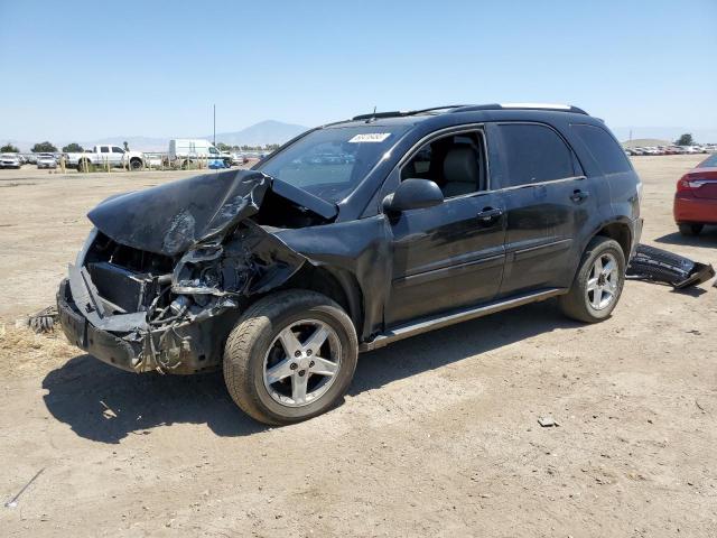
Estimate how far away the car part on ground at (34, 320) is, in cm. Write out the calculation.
Endpoints: (15, 327), (57, 309)
Actual size: about 39.7 cm
Size in pixels = sqrt((57 - 15)^2 + (327 - 309)^2) = 46 px
Focal length: about 590 px
Distance from the camera = focal length * actual size / size in pixels = 590 * 39.7 / 46 = 509.2 cm
